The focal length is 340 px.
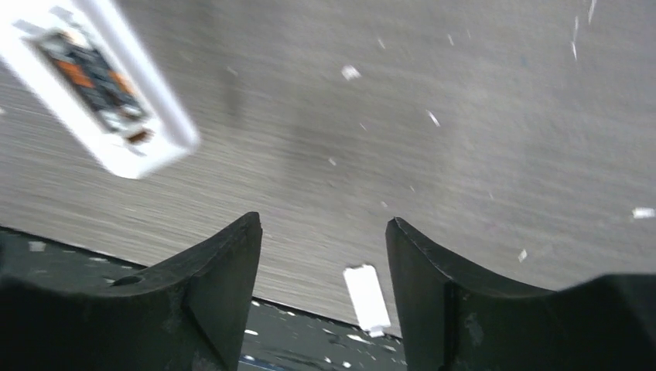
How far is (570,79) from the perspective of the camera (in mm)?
216

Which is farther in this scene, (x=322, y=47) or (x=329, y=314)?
(x=329, y=314)

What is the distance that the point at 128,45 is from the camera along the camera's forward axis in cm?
14.2

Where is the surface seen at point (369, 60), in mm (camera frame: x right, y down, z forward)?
(26, -85, 224)

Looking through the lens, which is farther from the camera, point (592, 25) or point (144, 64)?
point (592, 25)

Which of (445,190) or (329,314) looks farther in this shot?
(329,314)

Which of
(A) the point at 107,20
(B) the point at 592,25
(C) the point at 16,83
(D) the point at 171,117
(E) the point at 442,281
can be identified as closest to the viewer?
(E) the point at 442,281

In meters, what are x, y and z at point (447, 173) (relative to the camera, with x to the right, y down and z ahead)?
(0.084, -0.009, 0.239)

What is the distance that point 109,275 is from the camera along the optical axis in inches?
11.29

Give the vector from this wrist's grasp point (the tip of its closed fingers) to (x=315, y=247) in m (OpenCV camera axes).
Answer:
(-0.008, 0.031, 0.113)

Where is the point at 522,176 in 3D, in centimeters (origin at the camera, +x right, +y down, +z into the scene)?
(13.6, -0.7, 23.4)

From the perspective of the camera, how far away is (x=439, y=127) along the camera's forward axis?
0.759 feet

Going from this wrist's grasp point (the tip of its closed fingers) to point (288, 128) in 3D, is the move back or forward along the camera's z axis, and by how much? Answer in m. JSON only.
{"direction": "forward", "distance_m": 0.091}

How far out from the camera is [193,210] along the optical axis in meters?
0.264

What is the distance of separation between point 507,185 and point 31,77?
0.900ft

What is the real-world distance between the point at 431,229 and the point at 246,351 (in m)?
0.192

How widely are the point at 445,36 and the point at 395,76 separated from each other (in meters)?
0.040

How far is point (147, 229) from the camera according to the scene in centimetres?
27.2

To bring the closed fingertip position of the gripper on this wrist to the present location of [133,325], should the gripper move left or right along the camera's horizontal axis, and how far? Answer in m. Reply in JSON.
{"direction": "left", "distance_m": 0.026}

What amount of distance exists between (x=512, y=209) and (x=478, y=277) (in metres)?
0.186

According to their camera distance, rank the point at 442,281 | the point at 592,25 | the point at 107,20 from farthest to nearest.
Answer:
the point at 592,25 → the point at 107,20 → the point at 442,281

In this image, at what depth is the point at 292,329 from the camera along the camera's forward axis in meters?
0.283

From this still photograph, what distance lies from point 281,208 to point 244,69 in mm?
104

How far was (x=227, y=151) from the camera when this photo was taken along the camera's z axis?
249mm

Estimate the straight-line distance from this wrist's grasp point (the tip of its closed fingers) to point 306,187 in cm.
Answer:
10.4

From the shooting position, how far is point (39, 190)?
27.3 centimetres

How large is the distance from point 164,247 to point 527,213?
0.283 m
